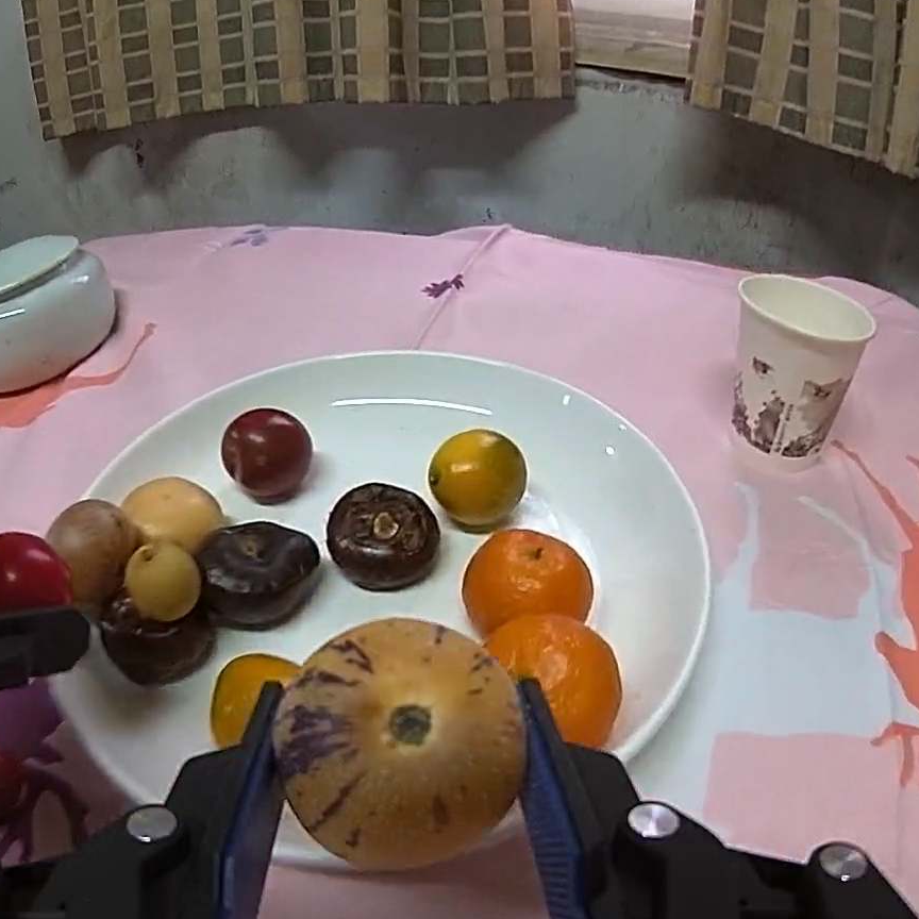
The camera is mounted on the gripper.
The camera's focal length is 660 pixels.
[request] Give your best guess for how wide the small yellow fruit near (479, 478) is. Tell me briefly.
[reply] Looks like 0.039 m.
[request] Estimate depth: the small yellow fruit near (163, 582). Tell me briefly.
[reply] Depth: 0.206 m.
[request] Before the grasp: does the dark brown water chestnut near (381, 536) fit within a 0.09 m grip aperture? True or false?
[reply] True
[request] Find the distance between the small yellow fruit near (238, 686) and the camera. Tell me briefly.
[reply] 0.187 m, roughly.
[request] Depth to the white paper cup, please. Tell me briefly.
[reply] Around 0.240 m.
